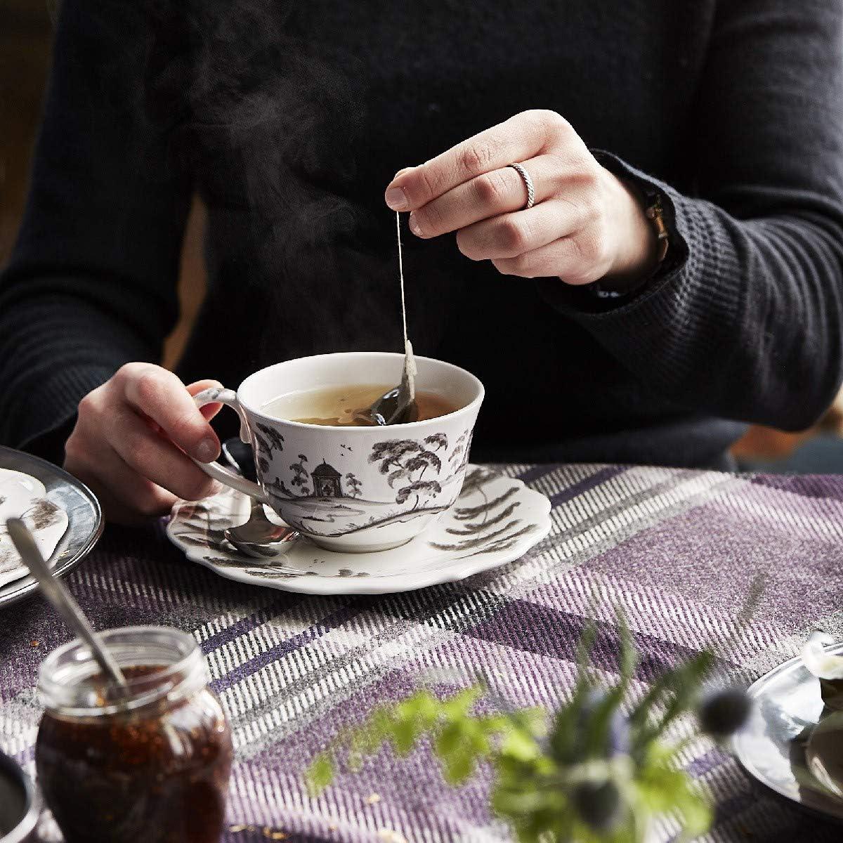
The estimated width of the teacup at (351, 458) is 119 millimetres.
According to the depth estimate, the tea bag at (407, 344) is 715 millimetres from the camera.
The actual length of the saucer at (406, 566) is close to 169 millimetres.
